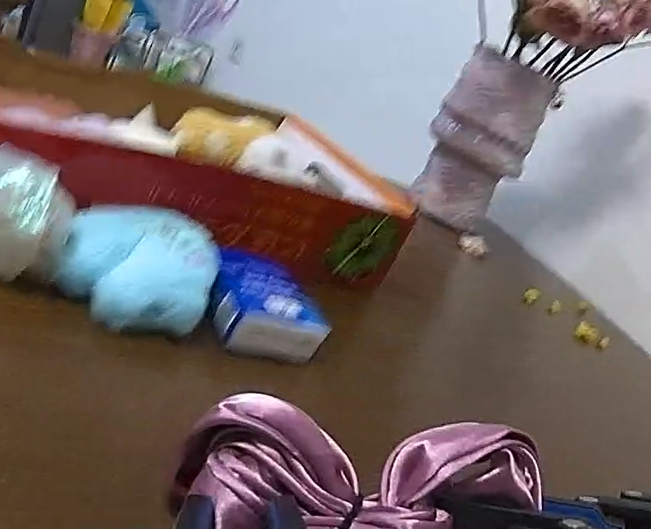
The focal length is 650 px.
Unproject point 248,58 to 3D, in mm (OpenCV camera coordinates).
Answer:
(-223, -640, 1942)

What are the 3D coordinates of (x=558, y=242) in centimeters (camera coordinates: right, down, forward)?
(35.5, -4.1, 95.2)

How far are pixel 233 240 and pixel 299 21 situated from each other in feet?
4.893

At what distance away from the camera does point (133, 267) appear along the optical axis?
307mm

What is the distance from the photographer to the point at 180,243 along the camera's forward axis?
334mm

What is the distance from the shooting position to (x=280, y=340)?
34.0 centimetres

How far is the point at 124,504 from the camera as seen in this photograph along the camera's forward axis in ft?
0.690

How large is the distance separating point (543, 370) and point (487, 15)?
0.855 metres

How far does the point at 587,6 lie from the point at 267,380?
0.532m

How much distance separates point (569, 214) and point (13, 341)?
33.78 inches

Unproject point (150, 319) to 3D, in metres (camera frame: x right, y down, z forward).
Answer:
(-0.084, 0.026, 0.306)

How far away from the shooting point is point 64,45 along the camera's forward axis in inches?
110.98

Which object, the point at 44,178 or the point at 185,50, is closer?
the point at 44,178

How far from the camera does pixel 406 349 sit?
43.7cm

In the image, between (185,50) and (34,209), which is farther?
(185,50)

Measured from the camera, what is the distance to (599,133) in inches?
36.15

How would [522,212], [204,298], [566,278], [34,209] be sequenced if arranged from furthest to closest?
[522,212] → [566,278] → [204,298] → [34,209]

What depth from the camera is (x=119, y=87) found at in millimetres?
534

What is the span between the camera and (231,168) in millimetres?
377

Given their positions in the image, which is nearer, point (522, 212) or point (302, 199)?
point (302, 199)

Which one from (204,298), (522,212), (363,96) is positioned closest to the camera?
(204,298)

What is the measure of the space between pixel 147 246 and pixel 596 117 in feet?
2.684

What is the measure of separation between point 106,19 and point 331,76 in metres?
1.411
